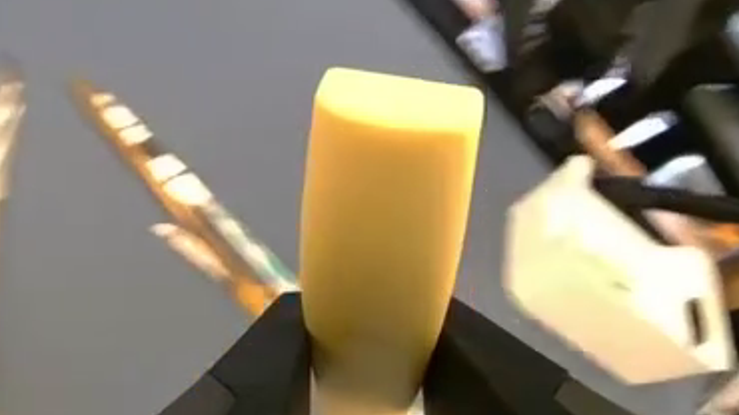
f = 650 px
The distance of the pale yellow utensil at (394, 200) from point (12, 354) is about 29.2 cm.
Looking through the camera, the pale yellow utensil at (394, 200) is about 7.8 cm away.
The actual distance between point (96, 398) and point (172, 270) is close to 8.8 cm.
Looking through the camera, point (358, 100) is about 7.6 cm away.
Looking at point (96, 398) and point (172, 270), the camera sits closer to point (96, 398).
